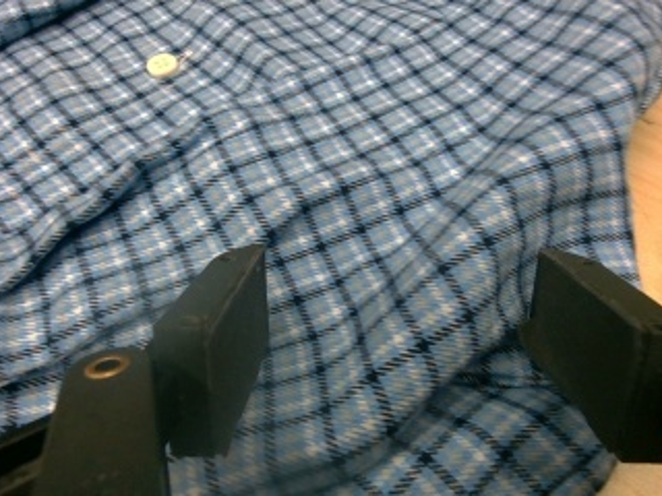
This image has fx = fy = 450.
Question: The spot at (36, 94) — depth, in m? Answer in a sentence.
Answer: From where the picture was taken, the spot at (36, 94) is about 0.145 m away.

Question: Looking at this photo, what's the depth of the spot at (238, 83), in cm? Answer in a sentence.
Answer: The estimated depth of the spot at (238, 83) from the camera is 14.8 cm.

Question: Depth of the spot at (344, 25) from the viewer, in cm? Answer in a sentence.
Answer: The z-distance from the camera to the spot at (344, 25) is 16.4 cm.

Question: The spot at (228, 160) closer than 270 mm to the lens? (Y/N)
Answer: Y

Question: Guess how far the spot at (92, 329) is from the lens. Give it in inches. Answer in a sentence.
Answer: The distance between the lens and the spot at (92, 329) is 4.3 in.

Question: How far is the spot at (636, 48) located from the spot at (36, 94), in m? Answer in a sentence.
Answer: As the crow flies, the spot at (636, 48) to the spot at (36, 94) is 0.173 m.

